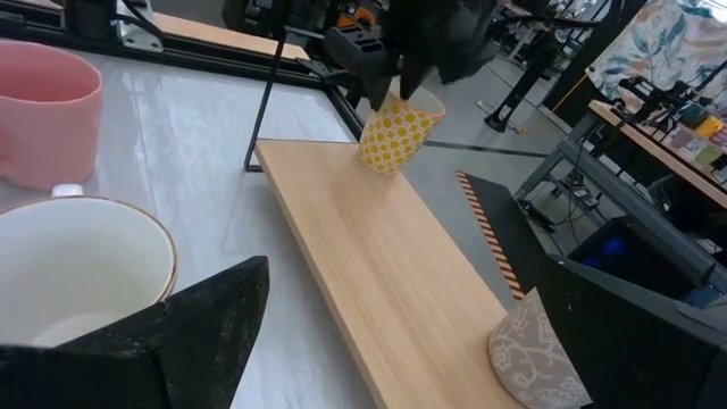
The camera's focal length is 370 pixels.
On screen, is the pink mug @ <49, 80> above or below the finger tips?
In the picture, the pink mug @ <49, 80> is above the finger tips.
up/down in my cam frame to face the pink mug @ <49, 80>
Up from the camera's view.
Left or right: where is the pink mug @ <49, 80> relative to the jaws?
For the pink mug @ <49, 80>, it's left.
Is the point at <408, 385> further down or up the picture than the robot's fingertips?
In the picture, the point at <408, 385> appears further down.
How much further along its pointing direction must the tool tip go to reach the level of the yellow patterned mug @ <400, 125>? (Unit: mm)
Estimated 346 mm.
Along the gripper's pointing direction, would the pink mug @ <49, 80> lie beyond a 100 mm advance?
yes
